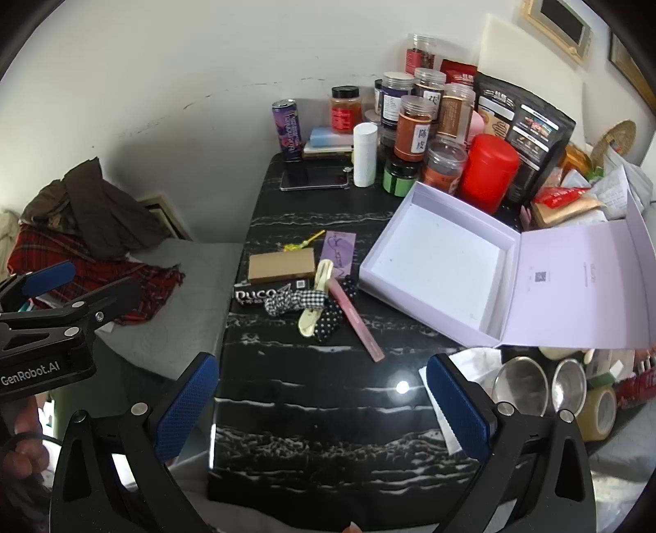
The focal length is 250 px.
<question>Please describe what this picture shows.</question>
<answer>Robotic grippers with blue pads are positioned around a black marbled table that holds an open lilac box, a cluster of jars, a drink can and various small items.</answer>
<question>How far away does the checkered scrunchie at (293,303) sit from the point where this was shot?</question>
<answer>339 millimetres</answer>
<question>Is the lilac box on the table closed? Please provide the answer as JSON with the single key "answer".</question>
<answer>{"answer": "no"}</answer>
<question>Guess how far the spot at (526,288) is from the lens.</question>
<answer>272 millimetres</answer>
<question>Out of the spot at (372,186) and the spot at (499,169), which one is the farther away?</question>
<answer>The spot at (372,186)</answer>
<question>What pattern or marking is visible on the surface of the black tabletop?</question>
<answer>White, marble-like veining</answer>
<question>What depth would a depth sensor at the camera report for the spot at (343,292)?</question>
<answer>343 millimetres</answer>
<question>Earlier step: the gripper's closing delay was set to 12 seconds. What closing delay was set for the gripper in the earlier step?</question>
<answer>The gripper's closing delay was set to 12 seconds.</answer>
